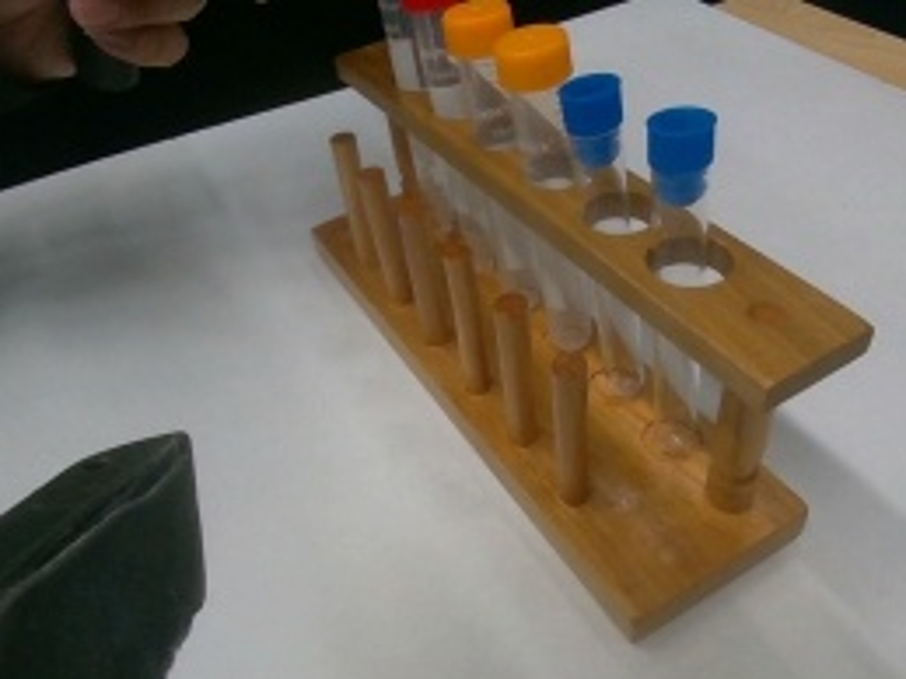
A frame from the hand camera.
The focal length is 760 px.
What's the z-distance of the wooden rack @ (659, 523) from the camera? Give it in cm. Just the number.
22.8
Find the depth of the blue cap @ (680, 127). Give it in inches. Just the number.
7.0
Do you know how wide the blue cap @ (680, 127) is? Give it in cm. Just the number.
1.4
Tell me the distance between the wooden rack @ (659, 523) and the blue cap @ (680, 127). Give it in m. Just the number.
0.112
